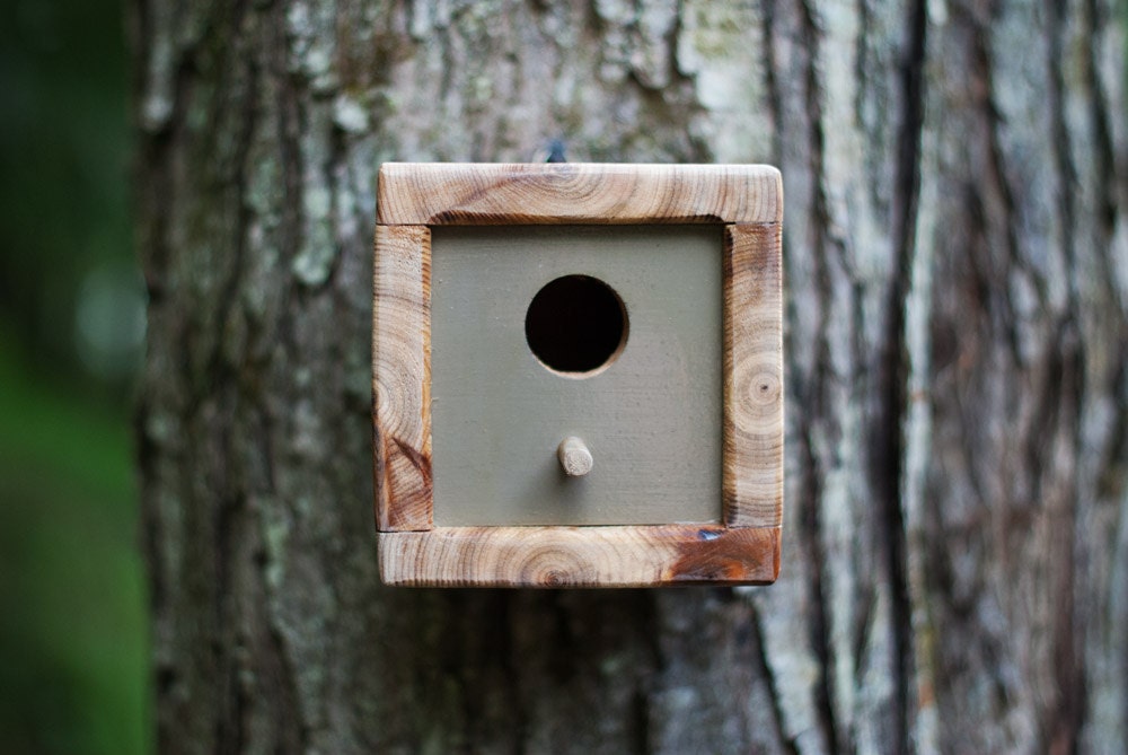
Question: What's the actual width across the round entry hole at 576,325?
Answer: Best guess: 4.1 cm.

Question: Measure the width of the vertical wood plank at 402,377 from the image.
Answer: Probably around 1.8 cm.

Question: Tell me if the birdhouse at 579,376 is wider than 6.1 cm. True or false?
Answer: True.

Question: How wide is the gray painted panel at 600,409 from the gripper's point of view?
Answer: roughly 10.5 cm

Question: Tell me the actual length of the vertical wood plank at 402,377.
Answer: Best guess, 9.9 cm.

